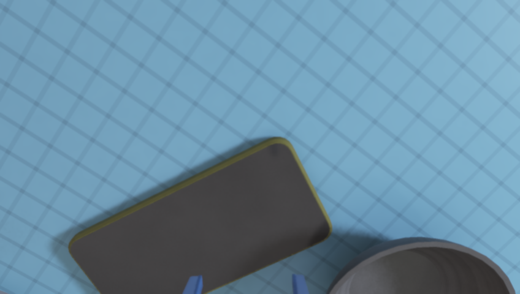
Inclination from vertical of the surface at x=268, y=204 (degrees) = 90 degrees
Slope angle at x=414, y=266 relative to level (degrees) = 0 degrees
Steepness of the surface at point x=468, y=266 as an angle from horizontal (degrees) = 54 degrees
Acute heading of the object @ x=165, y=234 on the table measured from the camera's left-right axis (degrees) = 27 degrees
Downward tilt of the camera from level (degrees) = 72 degrees
